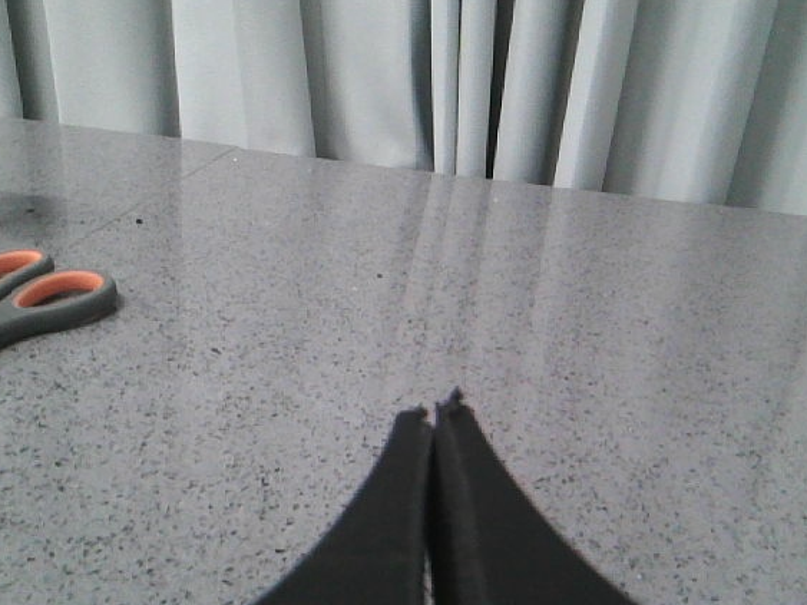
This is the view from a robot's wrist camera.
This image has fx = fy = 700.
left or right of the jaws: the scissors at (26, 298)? Left!
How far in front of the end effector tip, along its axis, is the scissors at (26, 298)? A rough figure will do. I'd say 0.21 m.
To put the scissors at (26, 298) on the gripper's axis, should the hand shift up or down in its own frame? Go down.
